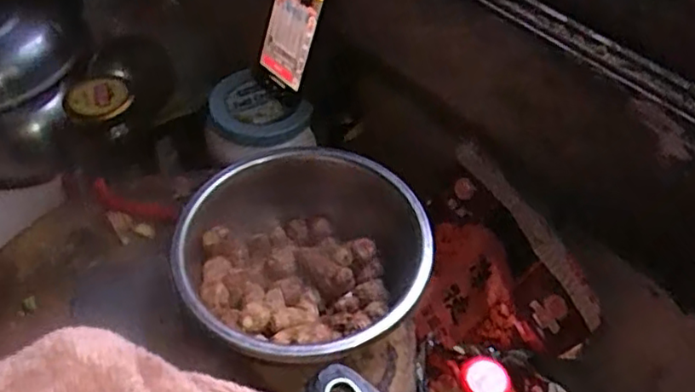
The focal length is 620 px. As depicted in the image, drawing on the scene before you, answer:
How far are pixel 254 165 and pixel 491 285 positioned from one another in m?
0.247

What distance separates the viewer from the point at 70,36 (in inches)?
36.63

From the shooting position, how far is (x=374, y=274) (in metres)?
0.579

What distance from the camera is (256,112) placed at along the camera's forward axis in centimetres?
69.8

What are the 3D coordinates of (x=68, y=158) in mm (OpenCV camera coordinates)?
(-380, -52, 850)

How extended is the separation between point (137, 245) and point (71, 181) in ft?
0.896

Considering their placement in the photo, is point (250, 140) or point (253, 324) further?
point (250, 140)

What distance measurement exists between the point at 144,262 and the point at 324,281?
193mm

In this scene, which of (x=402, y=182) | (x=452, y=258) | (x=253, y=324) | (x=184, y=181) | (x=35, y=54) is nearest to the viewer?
(x=253, y=324)

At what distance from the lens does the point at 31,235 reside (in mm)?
637

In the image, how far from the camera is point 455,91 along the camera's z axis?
574 mm

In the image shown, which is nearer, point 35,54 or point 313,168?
point 313,168

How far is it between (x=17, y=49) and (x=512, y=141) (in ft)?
2.295

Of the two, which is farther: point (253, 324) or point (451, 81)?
point (451, 81)

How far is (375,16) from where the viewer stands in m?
0.613

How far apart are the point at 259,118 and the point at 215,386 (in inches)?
14.52

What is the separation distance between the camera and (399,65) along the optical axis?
24.16 inches

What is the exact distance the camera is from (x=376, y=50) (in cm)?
62.6

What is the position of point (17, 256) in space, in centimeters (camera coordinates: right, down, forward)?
(-33.3, 6.1, 63.0)

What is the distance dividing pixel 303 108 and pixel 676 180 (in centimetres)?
38.8

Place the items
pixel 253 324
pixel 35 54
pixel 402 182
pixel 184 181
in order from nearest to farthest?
1. pixel 253 324
2. pixel 402 182
3. pixel 184 181
4. pixel 35 54

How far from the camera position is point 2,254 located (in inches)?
24.94

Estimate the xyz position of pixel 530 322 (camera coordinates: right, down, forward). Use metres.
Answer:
(0.159, 0.110, 0.544)
